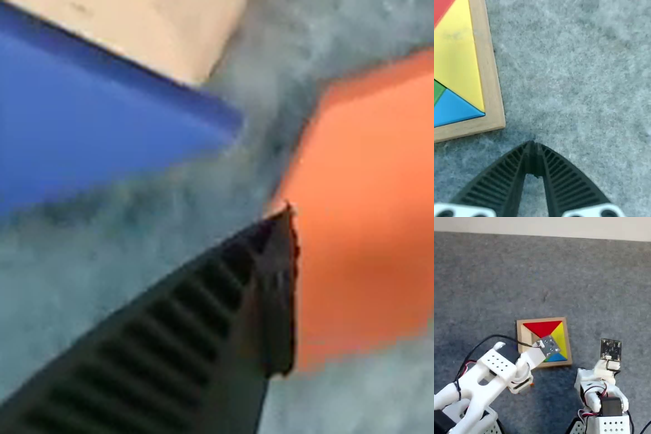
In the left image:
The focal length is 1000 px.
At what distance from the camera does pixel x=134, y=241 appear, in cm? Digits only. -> 14.3
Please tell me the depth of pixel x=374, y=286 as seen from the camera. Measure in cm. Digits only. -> 13.1
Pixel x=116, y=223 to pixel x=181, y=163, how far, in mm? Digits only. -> 13
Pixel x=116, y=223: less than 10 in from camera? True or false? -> True
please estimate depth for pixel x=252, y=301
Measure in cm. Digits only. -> 11.6
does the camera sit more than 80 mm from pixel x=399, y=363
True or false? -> True
